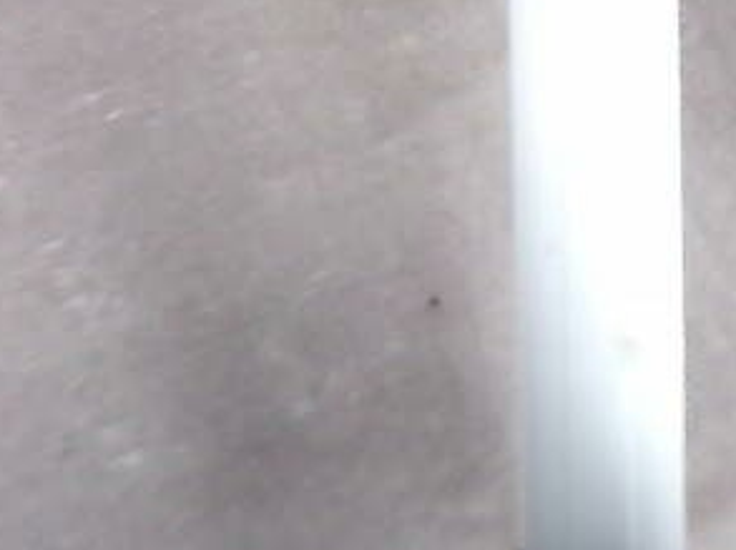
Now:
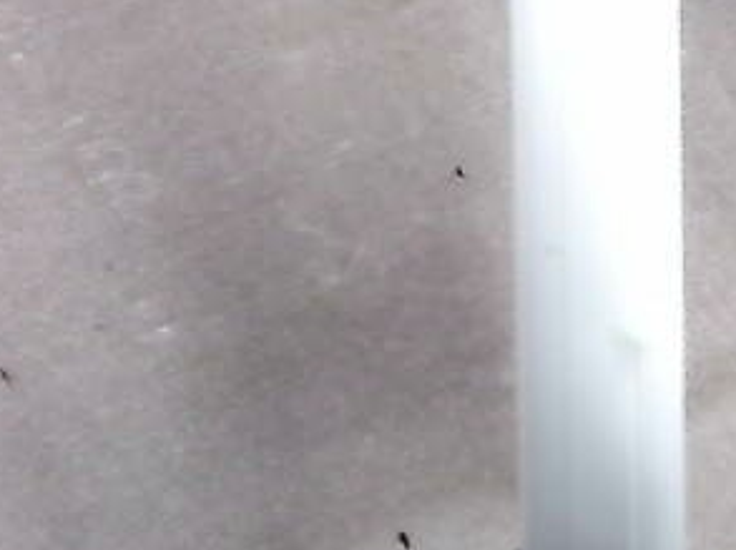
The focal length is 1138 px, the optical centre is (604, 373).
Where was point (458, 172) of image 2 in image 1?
[434, 302]
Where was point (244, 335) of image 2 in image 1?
[213, 464]
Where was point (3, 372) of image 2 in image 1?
out of view
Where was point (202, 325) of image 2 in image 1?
[170, 453]
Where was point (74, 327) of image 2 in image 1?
[40, 454]
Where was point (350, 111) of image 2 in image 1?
[329, 240]
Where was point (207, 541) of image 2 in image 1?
out of view
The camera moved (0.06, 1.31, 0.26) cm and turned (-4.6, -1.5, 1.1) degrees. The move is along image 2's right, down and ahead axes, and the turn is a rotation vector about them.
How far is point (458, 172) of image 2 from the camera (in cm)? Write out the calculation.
In image 1: (434, 302)
Lens distortion: small
With the camera's turn undone = (434, 302) rotated by (4.6, 1.5, -1.1) degrees = (461, 213)
Shift in y = 213 - 172 = 41 px
Pixels from centre = 213 - 373 = -160 px
Depth = (focal length * move down - pixels from centre * move ahead) / shift = (1138 * 1.31 - (-160) * 0.26) / 41 = (1490.78 - (-41.6)) / 41 = 1532.38 / 41 = 37.4 cm
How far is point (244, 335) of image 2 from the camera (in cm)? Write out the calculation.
In image 1: (213, 464)
Lens distortion: small
With the camera's turn undone = (213, 464) rotated by (4.6, 1.5, -1.1) degrees = (248, 379)
Shift in y = 379 - 335 = 44 px
Pixels from centre = 379 - 373 = 6 px
Depth = (focal length * move down - pixels from centre * move ahead) / shift = (1138 * 1.31 - 6 * 0.26) / 44 = (1490.78 - 1.56) / 44 = 1489.22 / 44 = 33.8 cm
